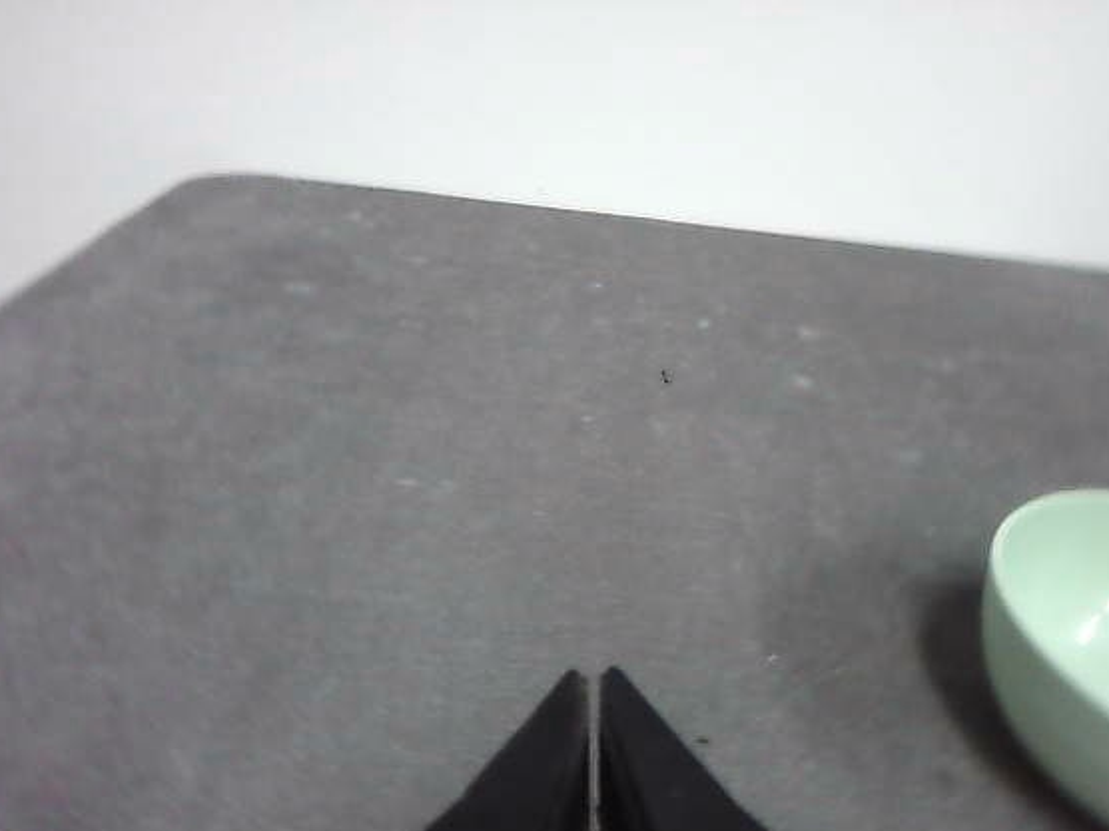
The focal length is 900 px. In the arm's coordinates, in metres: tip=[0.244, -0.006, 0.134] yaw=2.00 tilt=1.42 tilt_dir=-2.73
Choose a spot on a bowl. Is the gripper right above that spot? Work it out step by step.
Bowl: at (1102, 592)
Where the gripper would land: below the image
Offset right in the image ≈ 0.187 m
Offset up in the image ≈ 0.165 m
Image right, in the arm's axes = (cos(yaw), sin(yaw)) = (cos(2.00), sin(2.00)) = (-0.416, 0.909)
Image up, in the arm's axes = (-sin(yaw), cos(yaw)) = (-0.909, -0.416)
Move = offset right × image right + offset up × image up = 0.187 × (-0.416, 0.909) + 0.165 × (-0.909, -0.416) = (-0.228, 0.101) m
New position = tip + move = (0.244, -0.006) + (-0.228, 0.101) = (0.016, 0.095) m
Distance to move = √((-0.228)² + 0.101²) = 0.249 m
Lined up (within 0.02 m)? 0.249 ≥ 0.02, so no
